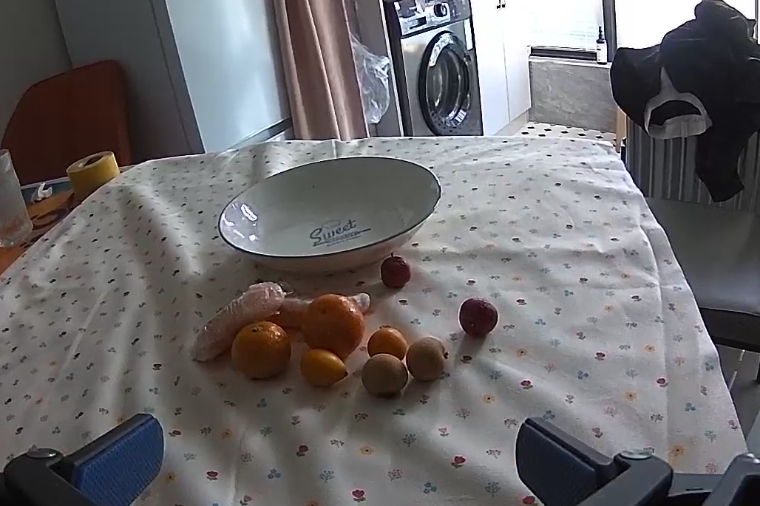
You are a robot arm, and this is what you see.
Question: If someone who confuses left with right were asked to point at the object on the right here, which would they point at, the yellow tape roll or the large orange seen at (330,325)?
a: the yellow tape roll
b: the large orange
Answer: a

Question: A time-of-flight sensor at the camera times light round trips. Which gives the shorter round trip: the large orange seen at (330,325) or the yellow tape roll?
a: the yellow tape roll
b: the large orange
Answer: b

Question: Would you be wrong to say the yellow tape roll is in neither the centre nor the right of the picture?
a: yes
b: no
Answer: b

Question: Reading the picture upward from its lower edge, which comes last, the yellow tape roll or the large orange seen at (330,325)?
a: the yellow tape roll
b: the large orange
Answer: a

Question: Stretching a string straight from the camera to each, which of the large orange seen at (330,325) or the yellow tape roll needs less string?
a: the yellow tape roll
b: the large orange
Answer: b

